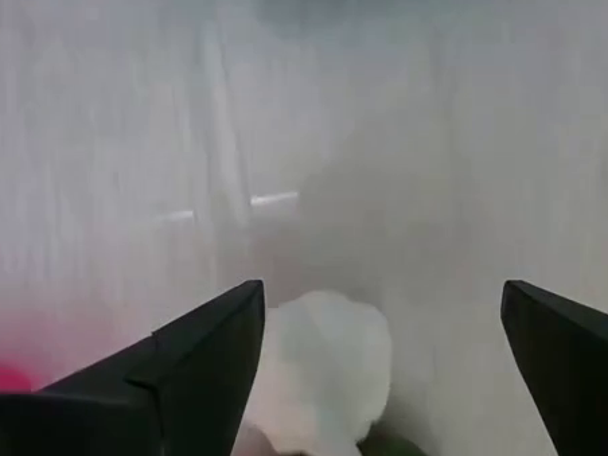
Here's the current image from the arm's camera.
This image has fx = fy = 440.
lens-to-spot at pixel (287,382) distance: 16.0 centimeters
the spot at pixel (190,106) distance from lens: 17.2 centimeters
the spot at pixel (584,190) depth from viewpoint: 16.4 centimeters
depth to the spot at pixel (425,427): 17.4 centimeters
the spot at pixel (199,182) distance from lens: 17.3 centimeters
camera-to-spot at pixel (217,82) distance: 17.0 centimeters
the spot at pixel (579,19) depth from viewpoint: 15.9 centimeters
